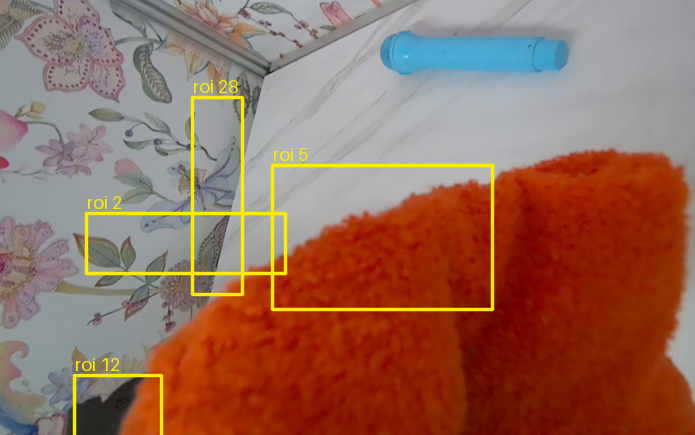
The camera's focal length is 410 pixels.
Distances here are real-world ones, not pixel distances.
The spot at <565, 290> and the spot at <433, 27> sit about 48.9 cm from each other.
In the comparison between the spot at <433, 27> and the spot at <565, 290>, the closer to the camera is the spot at <565, 290>.
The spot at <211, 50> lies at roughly 84.5 cm from the camera.
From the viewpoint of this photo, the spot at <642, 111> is 28.5 cm away.
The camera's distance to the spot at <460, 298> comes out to 7.2 cm.
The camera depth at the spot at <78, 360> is 75.7 cm.
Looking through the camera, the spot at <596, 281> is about 7.1 cm away.
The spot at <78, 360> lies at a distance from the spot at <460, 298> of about 85.2 cm.
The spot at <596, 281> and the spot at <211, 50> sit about 90.0 cm from each other.
